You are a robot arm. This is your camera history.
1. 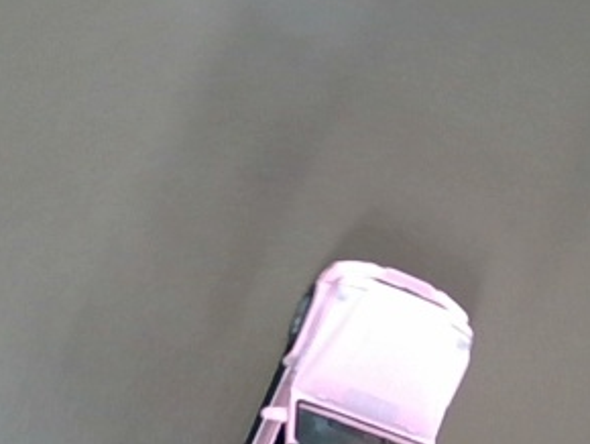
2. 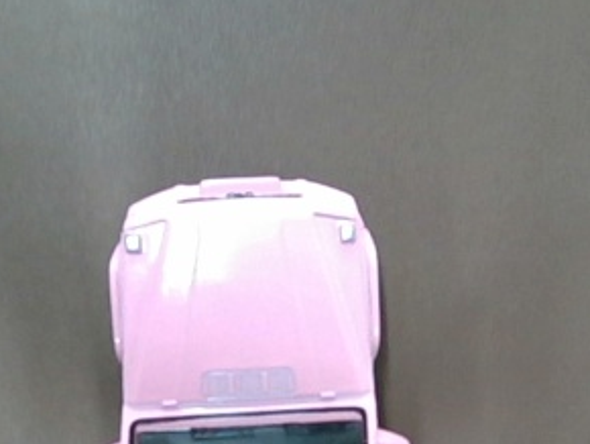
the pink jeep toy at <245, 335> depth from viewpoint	5.8 inches.
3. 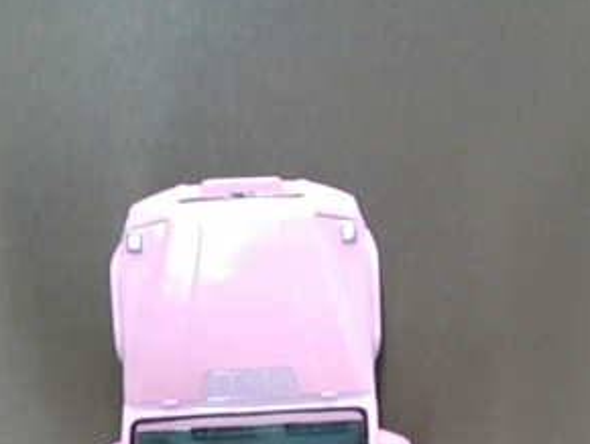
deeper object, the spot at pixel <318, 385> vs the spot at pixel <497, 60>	The spot at pixel <497, 60>.
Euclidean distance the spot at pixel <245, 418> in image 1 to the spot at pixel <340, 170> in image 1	3.4 inches.
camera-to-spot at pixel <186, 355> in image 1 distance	9.8 inches.
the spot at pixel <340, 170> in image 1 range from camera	9.8 inches.
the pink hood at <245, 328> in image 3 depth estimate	5.9 inches.
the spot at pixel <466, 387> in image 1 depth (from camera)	10.2 inches.
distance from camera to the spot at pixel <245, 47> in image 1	9.6 inches.
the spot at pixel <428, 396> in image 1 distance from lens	9.2 inches.
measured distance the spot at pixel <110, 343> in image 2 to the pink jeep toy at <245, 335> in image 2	1.5 inches.
